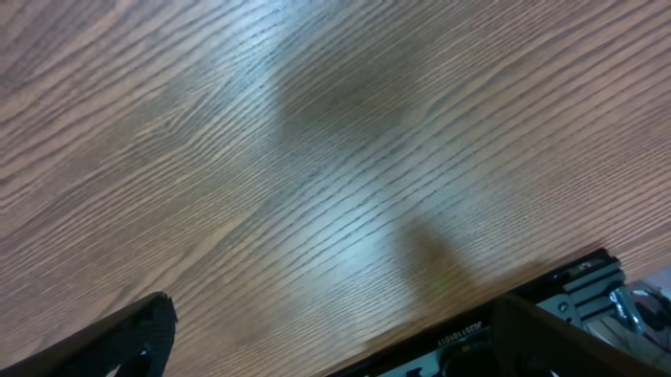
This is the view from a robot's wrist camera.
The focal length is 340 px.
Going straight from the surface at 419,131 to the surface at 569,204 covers 150 mm.
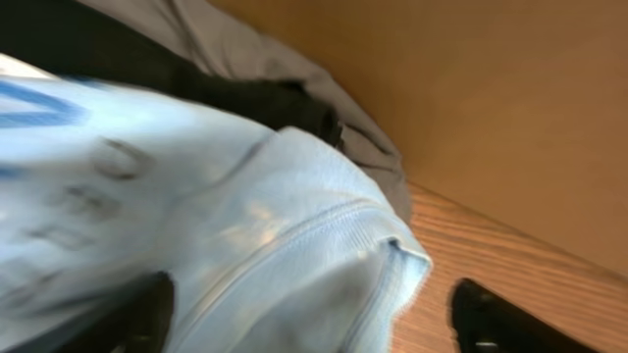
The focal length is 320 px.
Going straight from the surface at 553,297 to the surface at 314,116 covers 314 mm.
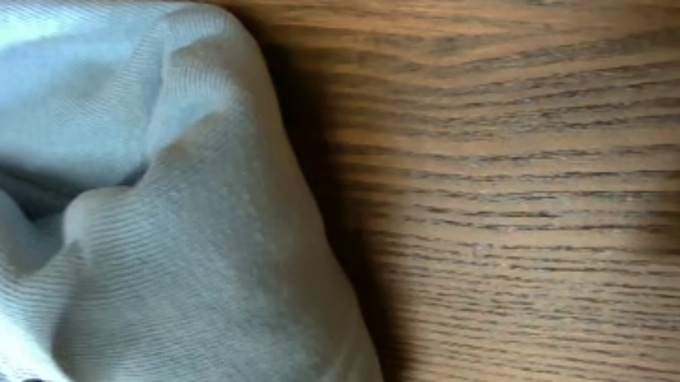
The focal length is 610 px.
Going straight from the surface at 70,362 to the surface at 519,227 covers 86 mm.
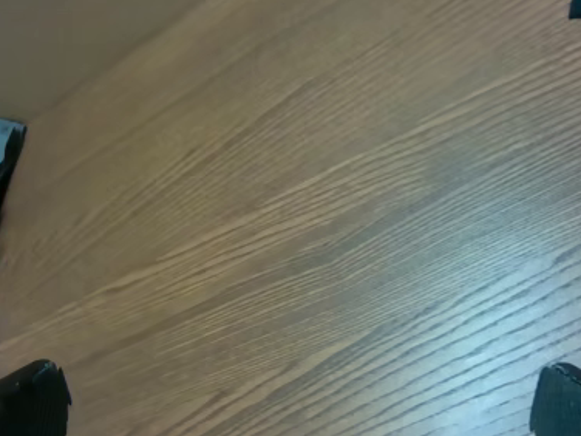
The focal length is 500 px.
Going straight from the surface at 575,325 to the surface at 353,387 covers 170 mm.
